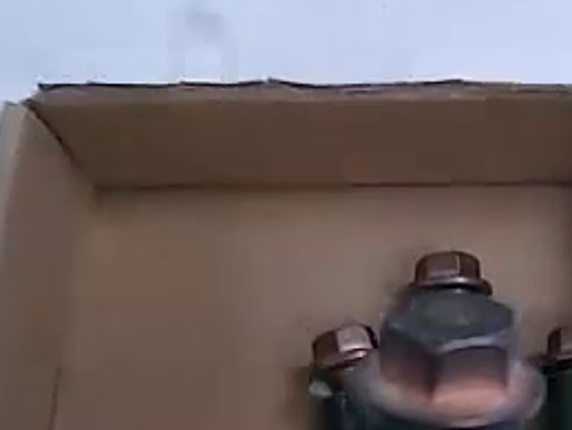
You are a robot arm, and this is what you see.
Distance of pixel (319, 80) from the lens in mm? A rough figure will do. around 278mm
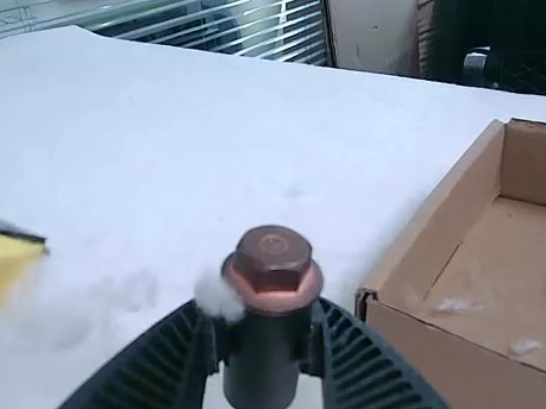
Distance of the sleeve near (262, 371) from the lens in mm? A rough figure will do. around 119mm
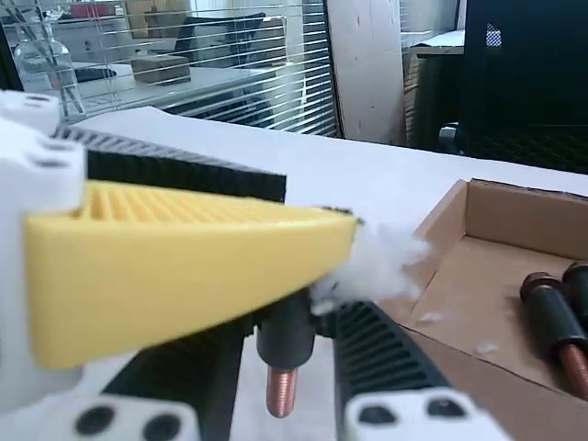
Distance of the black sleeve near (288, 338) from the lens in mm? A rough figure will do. around 122mm
